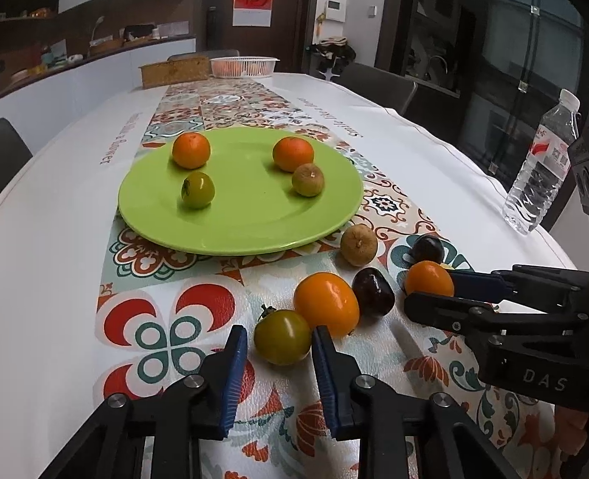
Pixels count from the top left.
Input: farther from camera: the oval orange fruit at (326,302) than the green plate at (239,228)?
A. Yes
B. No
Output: B
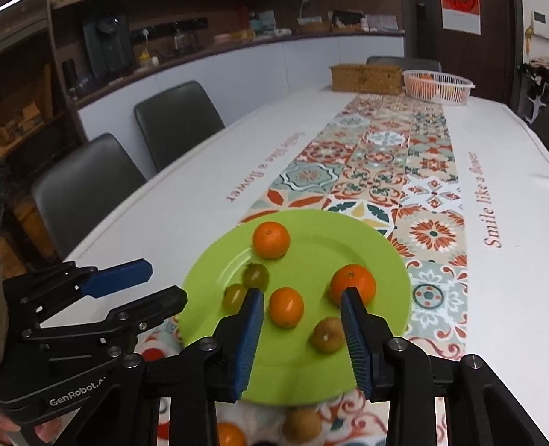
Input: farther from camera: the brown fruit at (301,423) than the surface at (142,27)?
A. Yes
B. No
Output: B
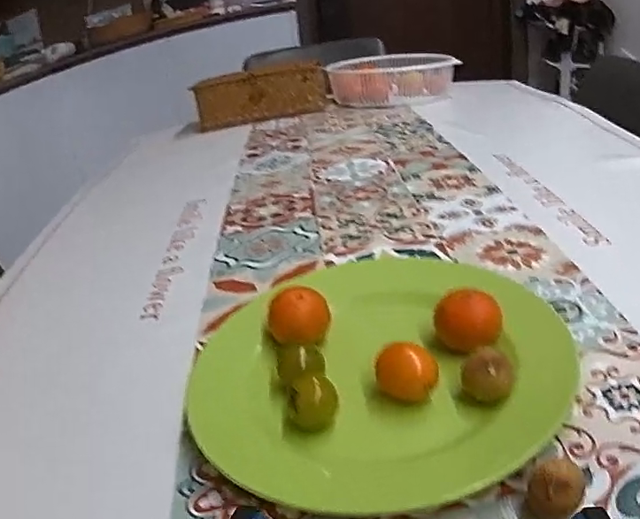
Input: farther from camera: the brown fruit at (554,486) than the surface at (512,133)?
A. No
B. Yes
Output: A
